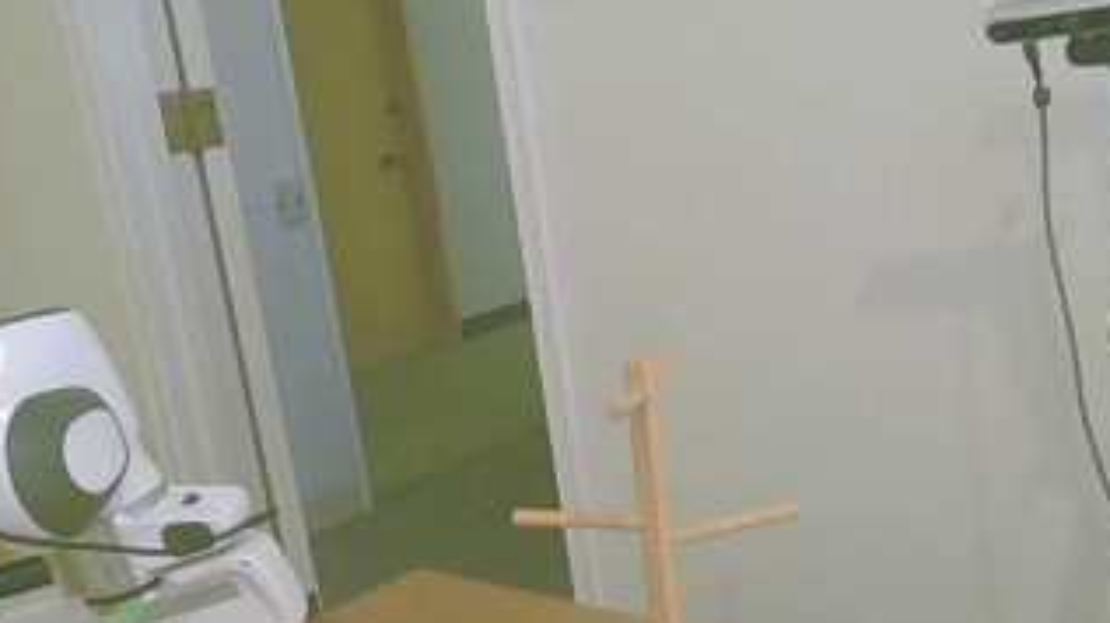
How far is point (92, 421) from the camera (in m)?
0.81
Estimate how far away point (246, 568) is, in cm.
89.2
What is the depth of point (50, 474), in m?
0.76
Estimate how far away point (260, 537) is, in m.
0.91
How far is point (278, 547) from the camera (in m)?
0.93
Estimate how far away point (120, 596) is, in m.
0.89
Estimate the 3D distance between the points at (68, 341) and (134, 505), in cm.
11.0
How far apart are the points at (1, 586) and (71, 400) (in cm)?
18.4
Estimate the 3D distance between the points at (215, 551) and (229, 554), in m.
0.01
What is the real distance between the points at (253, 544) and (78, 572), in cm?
10.7
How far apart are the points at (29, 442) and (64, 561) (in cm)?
13.4
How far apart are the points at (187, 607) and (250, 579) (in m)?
0.05
